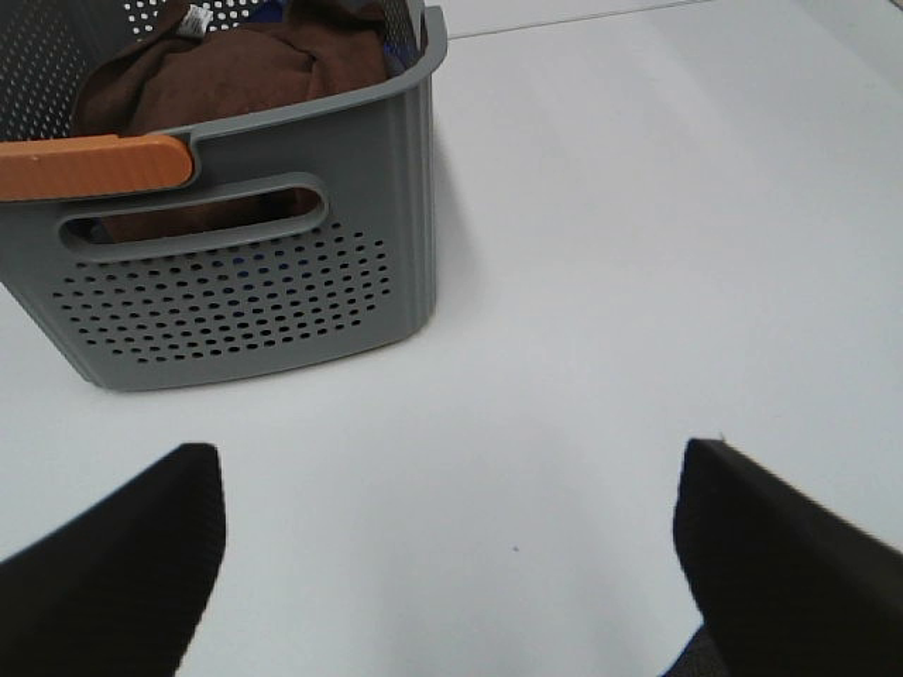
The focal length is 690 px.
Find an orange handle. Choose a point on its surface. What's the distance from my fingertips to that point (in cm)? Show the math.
Where the fingertips would meet: at (448, 490), depth ≈ 12.1 cm
Orange handle: at (91, 165), depth ≈ 28.0 cm
Forward = object depth − fingertip depth = 28.0 − 12.1 = 15.9 cm
Right of the fingertips ≈ -14.3 cm
Down from the fingertips ≈ -8.8 cm
Straight-line distance = √(forward² + right² + down²) = √(15.9² + (-14.3)² + (-8.8)²) = 23.1 cm
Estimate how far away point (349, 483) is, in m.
0.39
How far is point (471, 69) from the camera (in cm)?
67.0
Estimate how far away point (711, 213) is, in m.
0.53
